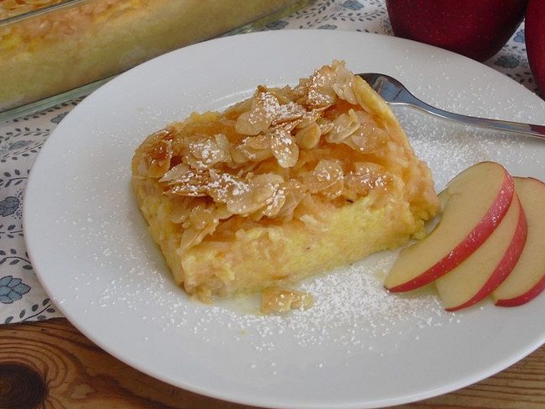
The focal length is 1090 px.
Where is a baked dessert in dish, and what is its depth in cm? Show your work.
Position in the image: (282, 187)
Endpoints: (144, 217), (415, 157)
Span in pixels = √((415 - 144)² + (217 - 157)²) = 278 px
Physical span ≈ 10.7 cm
Distance = focal length × physical span / span in pixels = 1090 × 10.7 / 278 = 42.0 cm
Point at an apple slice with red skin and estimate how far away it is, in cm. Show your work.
Position in the image: (456, 226)
Endpoints: (397, 291), (504, 168)
Span in pixels = √((504 - 397)² + (291 - 168)²) = 163 px
Physical span ≈ 6.2 cm
Distance = focal length × physical span / span in pixels = 1090 × 6.2 / 163 = 41.5 cm
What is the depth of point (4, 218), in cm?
46.3
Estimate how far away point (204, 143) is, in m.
0.430
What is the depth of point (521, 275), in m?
0.401
